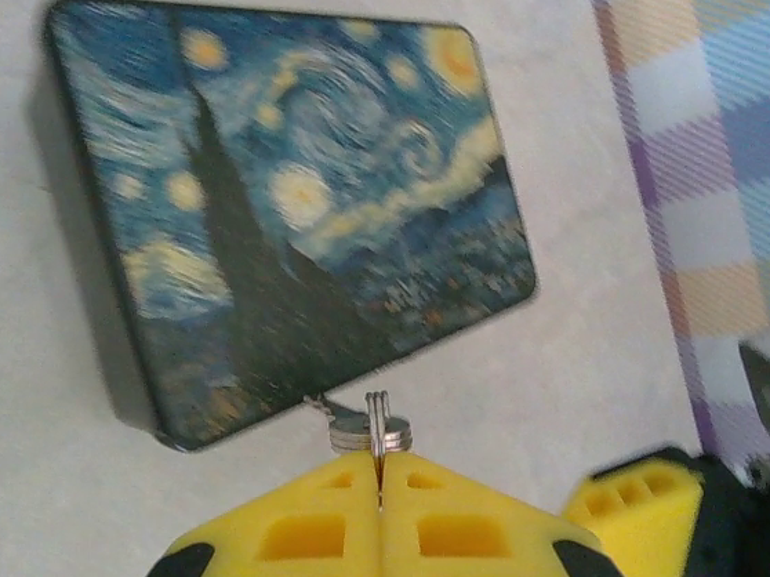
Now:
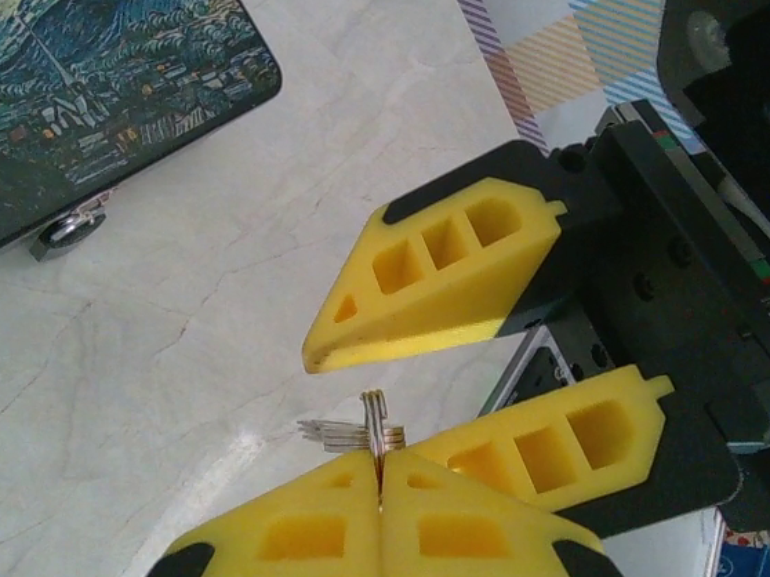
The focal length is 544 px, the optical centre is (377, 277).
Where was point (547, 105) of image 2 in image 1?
[707, 333]
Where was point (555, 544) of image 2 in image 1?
on the gripper
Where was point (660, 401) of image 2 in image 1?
out of view
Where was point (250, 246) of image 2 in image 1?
[450, 407]
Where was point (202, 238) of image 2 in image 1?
[417, 391]
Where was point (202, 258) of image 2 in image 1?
[413, 409]
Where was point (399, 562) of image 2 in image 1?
on the gripper
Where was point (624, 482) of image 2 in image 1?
out of view
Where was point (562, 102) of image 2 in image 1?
[725, 335]
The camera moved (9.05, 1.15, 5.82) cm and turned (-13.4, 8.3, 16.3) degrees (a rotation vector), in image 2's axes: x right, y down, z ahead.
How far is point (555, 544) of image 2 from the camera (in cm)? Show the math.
Match in image 1: it moves with the camera, so can't triangulate
Depth by eye ≈ 6.2 cm
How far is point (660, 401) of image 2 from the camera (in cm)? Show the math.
Match in image 1: out of view, so can't triangulate
Depth by eye ≈ 9.7 cm
